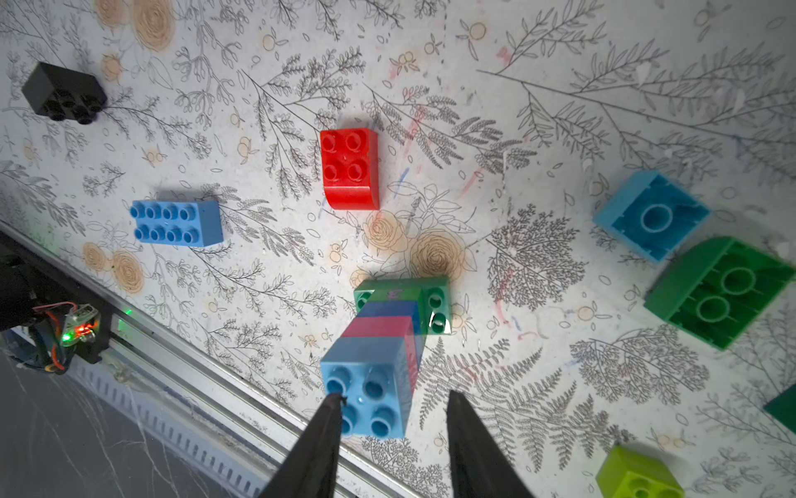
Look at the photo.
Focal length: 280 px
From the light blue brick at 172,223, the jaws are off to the right as seen in the photo.
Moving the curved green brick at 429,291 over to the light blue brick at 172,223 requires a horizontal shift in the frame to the left.
